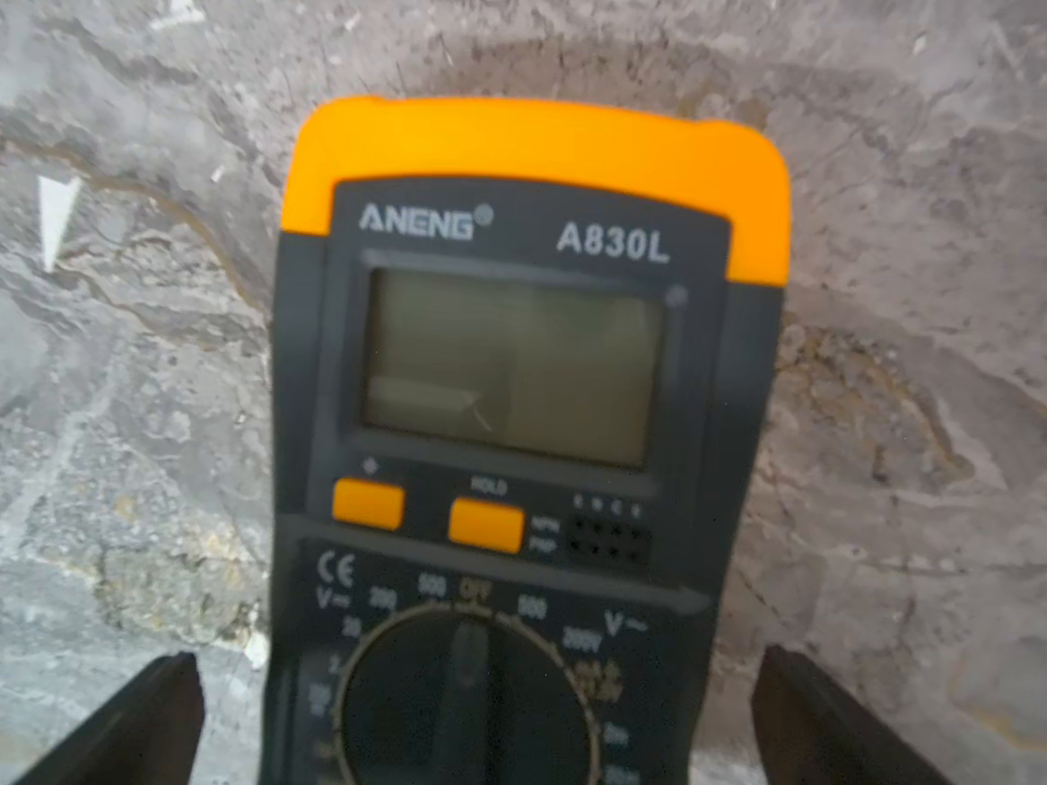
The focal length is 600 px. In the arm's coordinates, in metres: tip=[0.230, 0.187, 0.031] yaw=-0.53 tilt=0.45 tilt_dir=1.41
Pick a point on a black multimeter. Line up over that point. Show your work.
Black multimeter: at (527, 308)
Where the gripper would land: (488, 691)
Gap right in the picture ≈ 0.007 m
Gap up in the picture ≈ 0.056 m
Picture right, in the arm's axes = (cos(yaw), sin(yaw)) = (cos(-0.53), sin(-0.53)) = (0.863, -0.506)
Picture up, in the arm's axes = (-sin(yaw), cos(yaw)) = (0.506, 0.863)
Move = gap right × picture right + gap up × picture up = 0.007 × (0.863, -0.506) + 0.056 × (0.506, 0.863) = (0.034, 0.045) m
Target = tip + move = (0.230, 0.187) + (0.034, 0.045) = (0.264, 0.232) m
Distance to move = √(0.034² + 0.045²) = 0.056 m
Lined up to begin with (within 0.02 m)? 0.056 ≥ 0.02, so no
